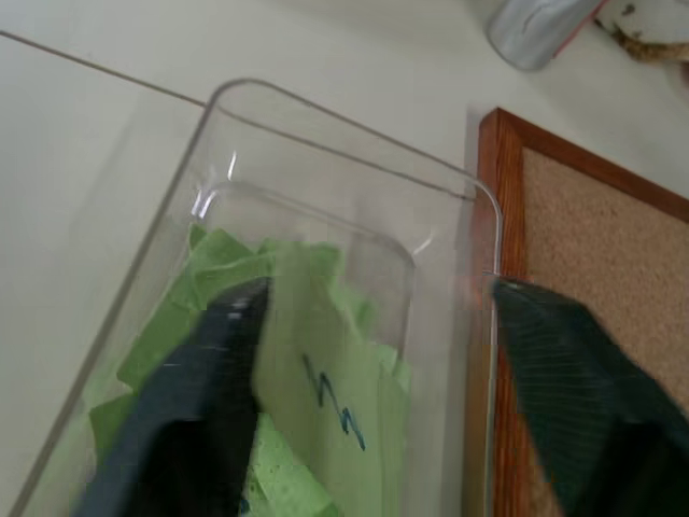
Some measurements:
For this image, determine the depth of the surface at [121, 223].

16.1 cm

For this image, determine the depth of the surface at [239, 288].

9.4 cm

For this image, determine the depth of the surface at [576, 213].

24.0 cm

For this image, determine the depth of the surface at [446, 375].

18.1 cm

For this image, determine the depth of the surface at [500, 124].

24.5 cm

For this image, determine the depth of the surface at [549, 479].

7.6 cm

